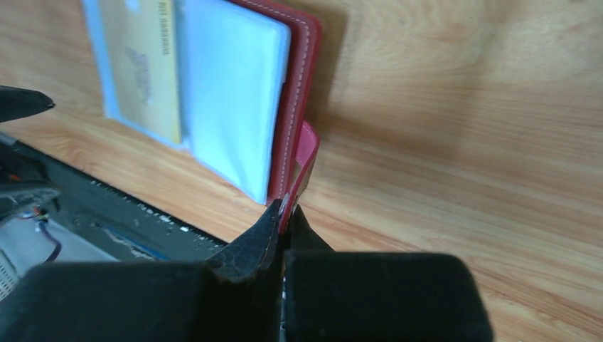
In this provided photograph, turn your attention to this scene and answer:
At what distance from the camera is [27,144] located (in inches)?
13.15

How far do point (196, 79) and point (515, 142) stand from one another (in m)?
0.146

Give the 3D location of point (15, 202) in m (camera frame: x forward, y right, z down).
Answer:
(0.172, -0.161, 0.019)

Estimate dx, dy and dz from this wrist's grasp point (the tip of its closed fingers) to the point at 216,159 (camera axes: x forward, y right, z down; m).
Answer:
(0.027, -0.041, -0.023)

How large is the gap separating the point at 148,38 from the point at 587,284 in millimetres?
233

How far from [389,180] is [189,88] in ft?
0.376

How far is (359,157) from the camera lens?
149 mm

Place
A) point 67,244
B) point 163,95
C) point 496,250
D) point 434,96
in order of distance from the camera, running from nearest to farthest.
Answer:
1. point 434,96
2. point 496,250
3. point 163,95
4. point 67,244

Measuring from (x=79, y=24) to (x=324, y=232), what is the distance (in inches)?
8.09

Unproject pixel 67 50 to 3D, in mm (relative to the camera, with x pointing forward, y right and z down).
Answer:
(215, -165, -84)

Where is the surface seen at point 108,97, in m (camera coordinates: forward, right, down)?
(0.204, -0.128, -0.048)

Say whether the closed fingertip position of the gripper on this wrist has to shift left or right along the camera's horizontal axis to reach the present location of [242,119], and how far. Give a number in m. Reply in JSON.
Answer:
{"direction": "left", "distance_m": 0.021}

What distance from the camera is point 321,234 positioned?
188 millimetres

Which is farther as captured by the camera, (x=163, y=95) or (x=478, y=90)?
(x=163, y=95)

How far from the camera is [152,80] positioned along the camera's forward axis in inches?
6.74

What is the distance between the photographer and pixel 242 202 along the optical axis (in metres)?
0.208

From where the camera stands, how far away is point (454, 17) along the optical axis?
104mm

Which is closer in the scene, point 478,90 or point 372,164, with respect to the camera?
point 478,90

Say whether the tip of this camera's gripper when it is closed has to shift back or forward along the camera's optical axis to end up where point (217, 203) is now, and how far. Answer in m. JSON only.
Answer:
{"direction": "forward", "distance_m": 0.073}

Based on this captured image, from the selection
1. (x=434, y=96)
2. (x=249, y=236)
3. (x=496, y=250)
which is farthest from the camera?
(x=496, y=250)

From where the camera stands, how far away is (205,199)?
0.227 metres

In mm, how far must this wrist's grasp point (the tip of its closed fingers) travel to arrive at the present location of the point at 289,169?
18

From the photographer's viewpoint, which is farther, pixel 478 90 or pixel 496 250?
pixel 496 250

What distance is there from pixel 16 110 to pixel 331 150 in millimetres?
197

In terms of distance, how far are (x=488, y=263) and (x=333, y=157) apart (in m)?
0.090

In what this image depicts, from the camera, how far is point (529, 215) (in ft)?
0.411

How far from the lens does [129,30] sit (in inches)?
6.36
